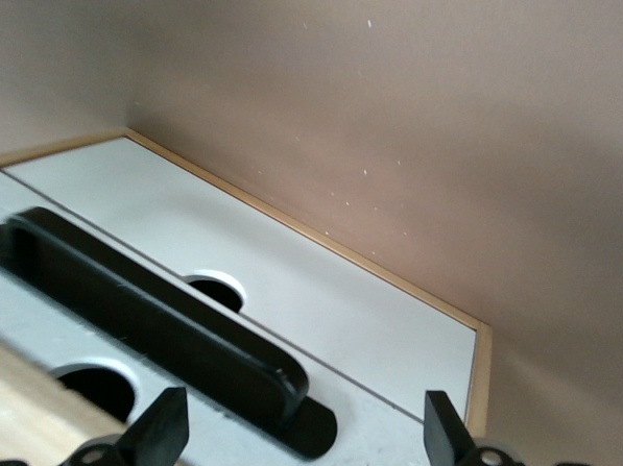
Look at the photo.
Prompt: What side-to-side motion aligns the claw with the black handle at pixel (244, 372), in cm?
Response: left 3.3

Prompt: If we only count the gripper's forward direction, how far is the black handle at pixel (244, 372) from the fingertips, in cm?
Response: 3.1

